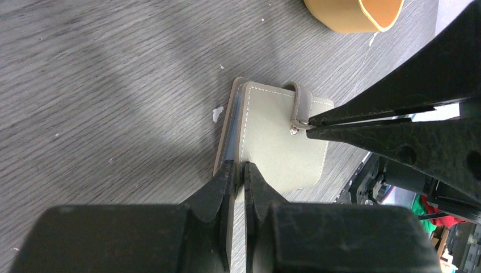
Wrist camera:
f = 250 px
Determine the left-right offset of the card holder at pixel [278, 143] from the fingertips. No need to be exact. 0.03 meters to the right
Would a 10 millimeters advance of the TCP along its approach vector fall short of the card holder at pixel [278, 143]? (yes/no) yes
